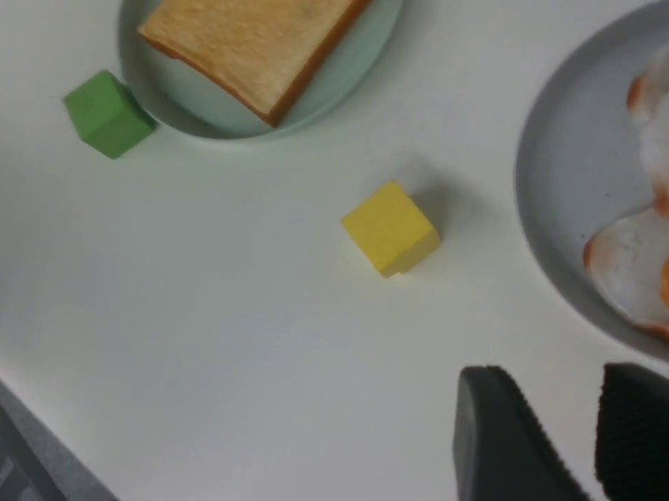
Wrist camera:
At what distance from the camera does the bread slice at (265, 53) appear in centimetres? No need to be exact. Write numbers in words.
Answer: thirty-seven centimetres
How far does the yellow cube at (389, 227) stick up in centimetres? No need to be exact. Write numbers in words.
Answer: four centimetres
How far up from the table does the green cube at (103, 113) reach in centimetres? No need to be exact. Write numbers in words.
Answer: three centimetres
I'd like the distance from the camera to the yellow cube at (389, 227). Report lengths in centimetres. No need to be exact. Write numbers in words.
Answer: thirty-one centimetres
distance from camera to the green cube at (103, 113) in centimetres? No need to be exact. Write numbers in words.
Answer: thirty-eight centimetres
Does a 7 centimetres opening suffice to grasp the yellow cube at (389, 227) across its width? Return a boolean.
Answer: true
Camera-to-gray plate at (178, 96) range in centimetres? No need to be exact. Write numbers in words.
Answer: forty-one centimetres
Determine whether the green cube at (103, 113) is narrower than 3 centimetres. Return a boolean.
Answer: false
